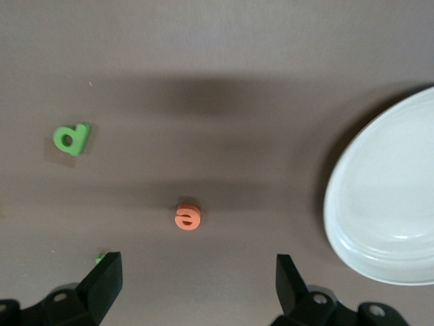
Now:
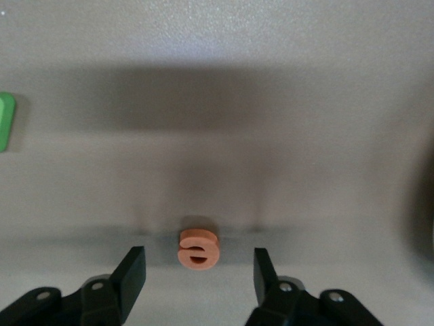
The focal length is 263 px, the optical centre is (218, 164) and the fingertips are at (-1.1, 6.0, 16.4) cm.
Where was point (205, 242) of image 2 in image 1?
[192, 212]
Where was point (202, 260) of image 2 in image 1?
[189, 223]
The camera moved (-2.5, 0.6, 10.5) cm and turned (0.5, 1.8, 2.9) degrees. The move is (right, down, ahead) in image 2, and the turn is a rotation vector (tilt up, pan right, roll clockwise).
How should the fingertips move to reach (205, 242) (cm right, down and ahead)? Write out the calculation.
In image 1: (192, 212)
Lens distortion: small
Without the rotation = (192, 212) rotated by (-0.5, -1.8, -2.9) degrees = (186, 216)
Disparity in y = 216 − 242 = -26 px
Pixels from centre = 216 − 164 = 52 px
Depth = (focal length × move down − pixels from centre × move ahead) ÷ disparity = (263 × 0.6 − 52 × 10.5) ÷ (-26) = (157.8 − 546) ÷ (-26) = -388.2 ÷ (-26) = 14.9 cm
Right of the camera = (x − centre x) × depth ÷ focal length = (205 − 218) × 14.9 ÷ 263 = -0.7 cm
Down from the camera = (y − centre y) × depth ÷ focal length = (242 − 164) × 14.9 ÷ 263 = 4.4 cm
Offset = (right, down, depth) − fingertips = (-0.7, 4.4, 14.9) − (-1.1, 6.0, 16.4) = (0.4, -1.6, -1.5) cm
Would the fingertips close on that exact spot? maybe
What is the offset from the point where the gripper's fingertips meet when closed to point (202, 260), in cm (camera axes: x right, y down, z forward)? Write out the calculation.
In image 1: (189, 223)
Lens distortion: small
Without the rotation = (189, 223) rotated by (-0.5, -1.8, -2.9) degrees = (184, 227)
Disparity in y = 227 − 260 = -33 px
Pixels from centre = 227 − 164 = 63 px
Depth = (focal length × move down − pixels from centre × move ahead) ÷ disparity = (263 × 0.6 − 63 × 10.5) ÷ (-33) = (157.8 − 661.5) ÷ (-33) = -503.7 ÷ (-33) = 15.3 cm
Right of the camera = (x − centre x) × depth ÷ focal length = (202 − 218) × 15.3 ÷ 263 = -0.9 cm
Down from the camera = (y − centre y) × depth ÷ focal length = (260 − 164) × 15.3 ÷ 263 = 5.6 cm
Offset = (right, down, depth) − fingertips = (-0.9, 5.6, 15.3) − (-1.1, 6.0, 16.4) = (0.2, -0.4, -1.1) cm
Would the fingertips close on that exact spot? yes
